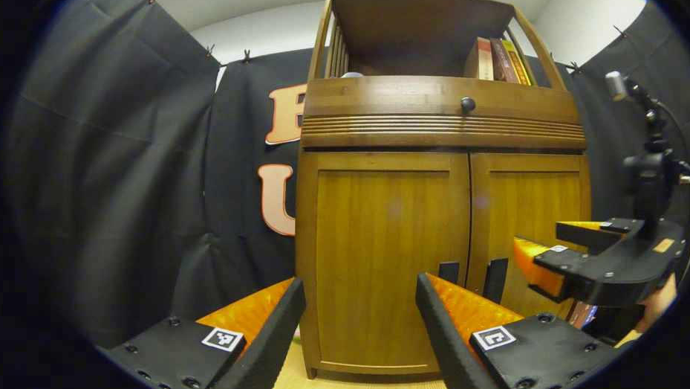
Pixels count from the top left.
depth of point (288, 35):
153.9cm.
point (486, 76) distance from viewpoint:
46.7cm.
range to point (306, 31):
151.1cm.
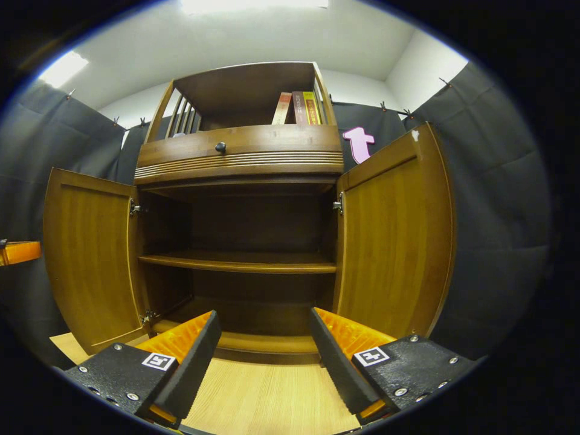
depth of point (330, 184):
46.1cm.
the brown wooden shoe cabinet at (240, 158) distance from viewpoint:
42.8cm.
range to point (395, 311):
19.9cm.
